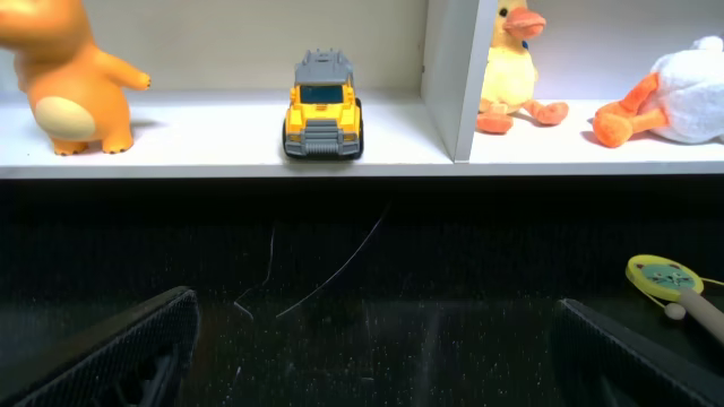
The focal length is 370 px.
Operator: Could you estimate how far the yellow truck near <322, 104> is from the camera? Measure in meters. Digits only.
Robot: 0.280
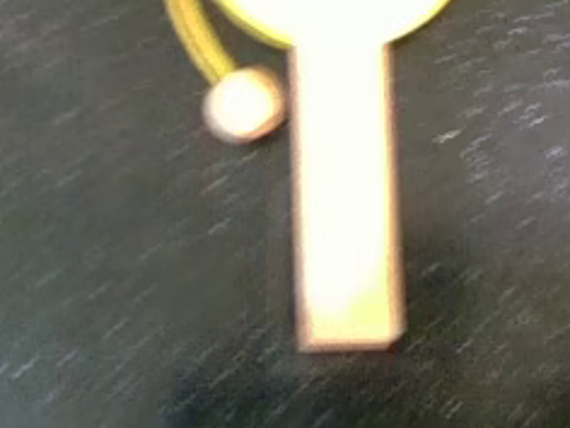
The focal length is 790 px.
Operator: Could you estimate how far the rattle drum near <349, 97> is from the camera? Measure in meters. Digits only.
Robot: 0.133
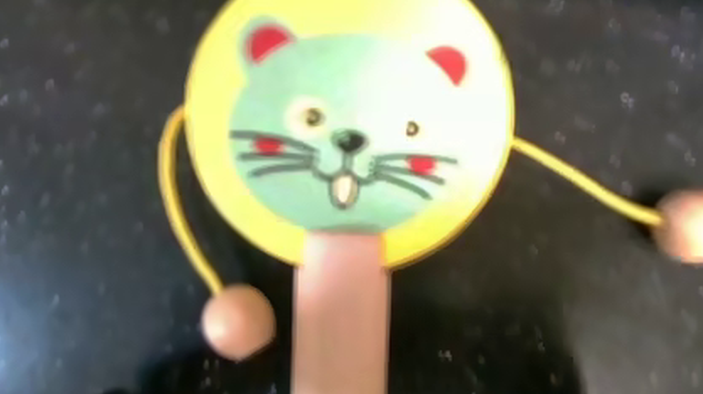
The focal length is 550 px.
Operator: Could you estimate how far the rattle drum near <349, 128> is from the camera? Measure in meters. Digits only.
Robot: 0.078
